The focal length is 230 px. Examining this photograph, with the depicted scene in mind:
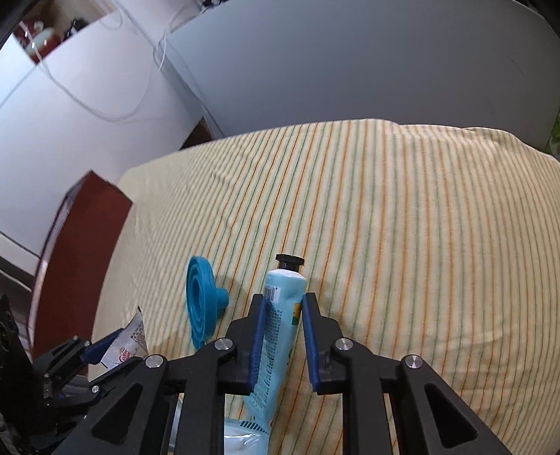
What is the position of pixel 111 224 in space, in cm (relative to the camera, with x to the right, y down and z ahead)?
(-26.6, -0.9, 28.9)

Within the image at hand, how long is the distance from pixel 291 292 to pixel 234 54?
24.16 inches

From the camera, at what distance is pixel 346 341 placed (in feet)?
0.245

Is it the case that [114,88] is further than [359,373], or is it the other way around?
[114,88]

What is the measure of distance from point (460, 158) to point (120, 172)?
0.629 m

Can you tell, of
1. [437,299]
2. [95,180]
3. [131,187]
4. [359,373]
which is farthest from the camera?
[131,187]

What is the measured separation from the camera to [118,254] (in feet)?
0.890

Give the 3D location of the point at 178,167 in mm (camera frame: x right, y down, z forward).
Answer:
(-151, -91, 308)

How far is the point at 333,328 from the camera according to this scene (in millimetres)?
86

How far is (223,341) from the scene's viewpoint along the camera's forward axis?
7.6cm

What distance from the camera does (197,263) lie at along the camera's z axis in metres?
0.148

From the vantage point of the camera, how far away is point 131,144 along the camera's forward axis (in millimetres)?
465

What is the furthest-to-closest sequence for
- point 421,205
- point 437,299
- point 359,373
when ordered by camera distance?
point 421,205
point 437,299
point 359,373

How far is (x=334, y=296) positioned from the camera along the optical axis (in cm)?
14.1

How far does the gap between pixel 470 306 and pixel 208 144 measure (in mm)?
346

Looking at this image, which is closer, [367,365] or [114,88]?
[367,365]

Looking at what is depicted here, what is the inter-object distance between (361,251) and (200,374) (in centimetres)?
12.6

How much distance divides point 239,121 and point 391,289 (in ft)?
2.312

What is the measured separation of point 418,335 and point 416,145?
0.159 m

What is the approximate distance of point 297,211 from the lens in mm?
185

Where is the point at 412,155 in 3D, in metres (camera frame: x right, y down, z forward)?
(0.115, -0.065, 0.170)

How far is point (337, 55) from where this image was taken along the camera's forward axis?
1.341 ft

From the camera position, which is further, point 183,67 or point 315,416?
point 183,67
